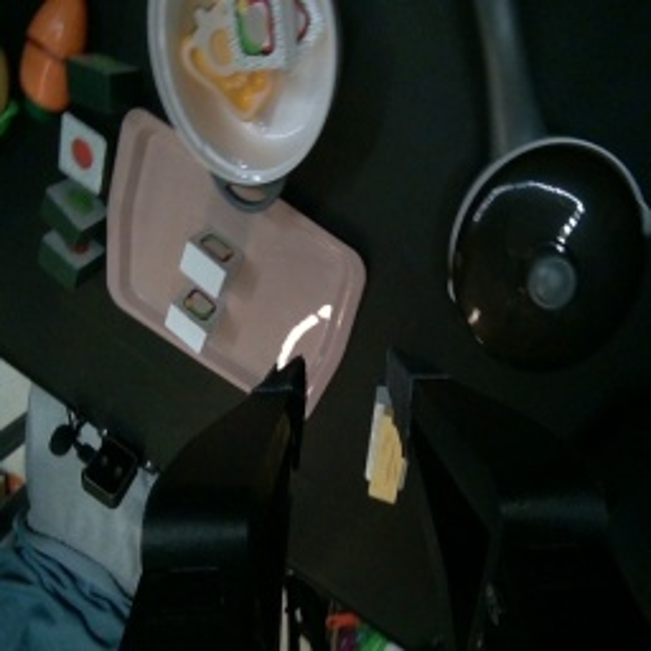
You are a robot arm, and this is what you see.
camera range to the pink tray seen at (280, 303): 12 inches
distance from the pink tray seen at (280, 303) to the white bowl seen at (189, 118): 5 inches
pixel (311, 476) range from camera: 15 inches
depth to the white bowl seen at (189, 118): 10 inches
pixel (311, 476) ↔ pixel (362, 128) distance: 9 inches
pixel (535, 385)/pixel (237, 370) farther from lens: pixel (237, 370)
depth of pixel (52, 364): 17 inches
estimated depth of pixel (250, 230): 12 inches
